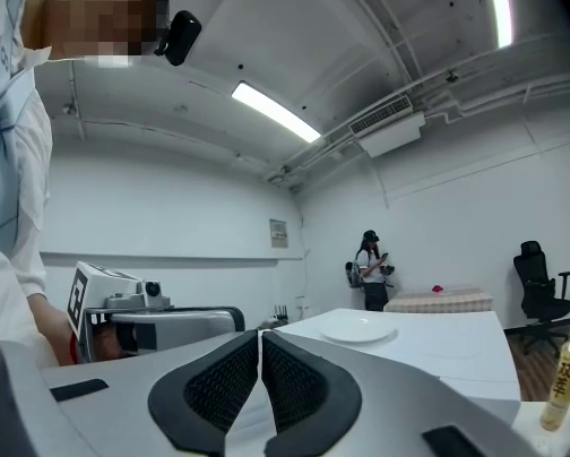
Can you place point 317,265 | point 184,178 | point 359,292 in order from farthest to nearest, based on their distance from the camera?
point 317,265, point 359,292, point 184,178

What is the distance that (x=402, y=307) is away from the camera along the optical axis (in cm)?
133.9

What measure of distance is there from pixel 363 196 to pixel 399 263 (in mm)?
1231

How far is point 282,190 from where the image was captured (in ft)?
11.897

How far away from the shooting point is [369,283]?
7.263 feet

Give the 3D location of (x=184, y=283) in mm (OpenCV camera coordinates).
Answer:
(-1327, 723, 1967)

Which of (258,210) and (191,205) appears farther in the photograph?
(258,210)

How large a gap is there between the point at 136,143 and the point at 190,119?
86.8 cm

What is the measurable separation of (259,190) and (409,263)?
9.094 feet

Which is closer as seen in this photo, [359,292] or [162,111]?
[162,111]

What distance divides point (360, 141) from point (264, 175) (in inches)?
69.54

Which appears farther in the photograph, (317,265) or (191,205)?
(317,265)

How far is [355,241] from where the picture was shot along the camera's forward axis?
291.4cm

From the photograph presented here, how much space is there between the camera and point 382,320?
34.3 cm

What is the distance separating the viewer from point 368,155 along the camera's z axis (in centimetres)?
285.6

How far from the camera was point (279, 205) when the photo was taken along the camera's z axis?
347.1 centimetres

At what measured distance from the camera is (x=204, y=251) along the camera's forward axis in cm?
221.2

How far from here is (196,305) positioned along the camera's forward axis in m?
1.991

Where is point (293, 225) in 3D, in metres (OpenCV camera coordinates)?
(0.179, -0.060, 3.615)

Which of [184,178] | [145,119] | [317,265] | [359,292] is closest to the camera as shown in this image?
[145,119]

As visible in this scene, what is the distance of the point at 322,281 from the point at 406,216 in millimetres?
1839

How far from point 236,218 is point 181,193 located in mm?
943

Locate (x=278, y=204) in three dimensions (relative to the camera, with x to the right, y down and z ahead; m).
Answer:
(-0.121, -0.492, 3.461)
